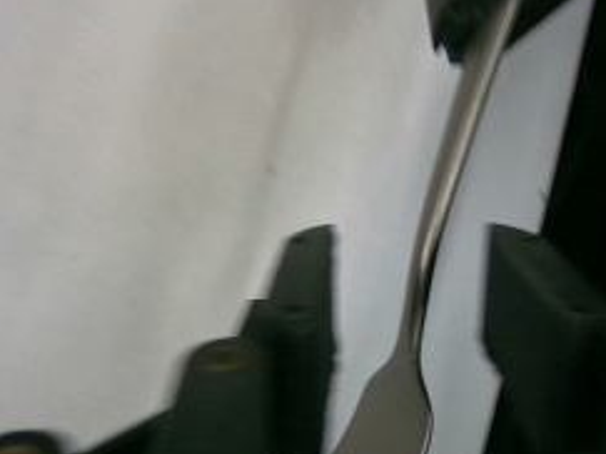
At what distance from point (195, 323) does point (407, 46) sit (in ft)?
0.38

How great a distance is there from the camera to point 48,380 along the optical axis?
17.0 centimetres

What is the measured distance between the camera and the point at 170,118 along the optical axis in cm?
17.7

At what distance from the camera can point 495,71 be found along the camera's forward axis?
123 mm

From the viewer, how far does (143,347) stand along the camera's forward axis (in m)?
0.17

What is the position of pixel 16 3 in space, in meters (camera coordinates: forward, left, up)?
(0.175, 0.086, 0.068)

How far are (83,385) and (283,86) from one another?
0.366ft

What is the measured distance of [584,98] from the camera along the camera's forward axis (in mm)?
224

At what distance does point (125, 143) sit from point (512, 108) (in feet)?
0.43

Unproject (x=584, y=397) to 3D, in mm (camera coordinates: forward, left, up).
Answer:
(70, -39, -24)

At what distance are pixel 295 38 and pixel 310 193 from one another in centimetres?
5.2

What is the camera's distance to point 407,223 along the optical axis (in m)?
0.18

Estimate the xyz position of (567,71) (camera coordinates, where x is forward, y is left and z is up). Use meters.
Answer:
(0.188, -0.097, 0.057)

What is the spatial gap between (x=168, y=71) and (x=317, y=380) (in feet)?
0.42

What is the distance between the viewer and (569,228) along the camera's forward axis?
216 mm

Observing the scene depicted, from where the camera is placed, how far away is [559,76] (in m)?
0.19

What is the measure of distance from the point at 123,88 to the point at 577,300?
15.0cm

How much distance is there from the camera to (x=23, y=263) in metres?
0.17
